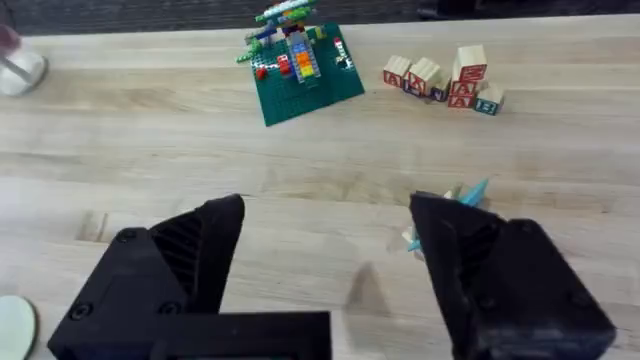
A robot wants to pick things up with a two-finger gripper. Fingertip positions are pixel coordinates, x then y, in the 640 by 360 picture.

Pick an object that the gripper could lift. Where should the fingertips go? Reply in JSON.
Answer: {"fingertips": [[444, 74], [491, 77]]}

